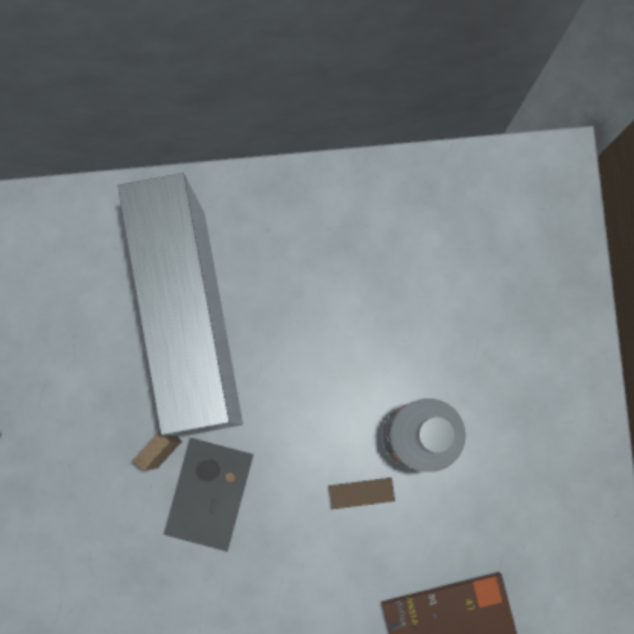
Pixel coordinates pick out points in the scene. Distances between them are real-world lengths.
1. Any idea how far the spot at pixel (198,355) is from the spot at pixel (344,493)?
237 millimeters
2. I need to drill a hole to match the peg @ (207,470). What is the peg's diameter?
22 millimeters
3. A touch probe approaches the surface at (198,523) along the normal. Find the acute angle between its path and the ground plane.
90°
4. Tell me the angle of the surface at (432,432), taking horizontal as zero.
1°
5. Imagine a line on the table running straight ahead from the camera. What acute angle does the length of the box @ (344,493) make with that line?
84°
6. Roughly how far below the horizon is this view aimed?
82°
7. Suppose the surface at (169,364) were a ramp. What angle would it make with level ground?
0°
